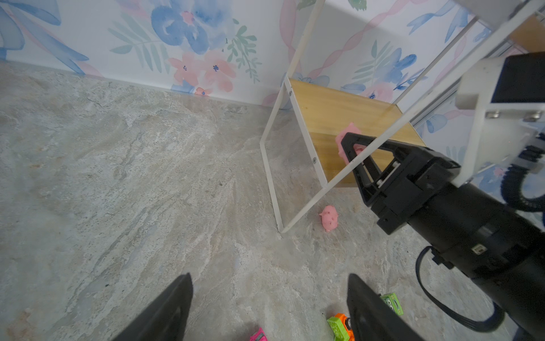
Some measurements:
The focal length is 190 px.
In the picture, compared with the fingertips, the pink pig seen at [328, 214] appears higher.
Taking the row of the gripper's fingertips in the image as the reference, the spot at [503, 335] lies below it.
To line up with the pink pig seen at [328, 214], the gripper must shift right.
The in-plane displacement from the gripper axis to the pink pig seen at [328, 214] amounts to 12.5cm right and 15.4cm down.
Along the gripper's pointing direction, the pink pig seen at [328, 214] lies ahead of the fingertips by 24.8cm.
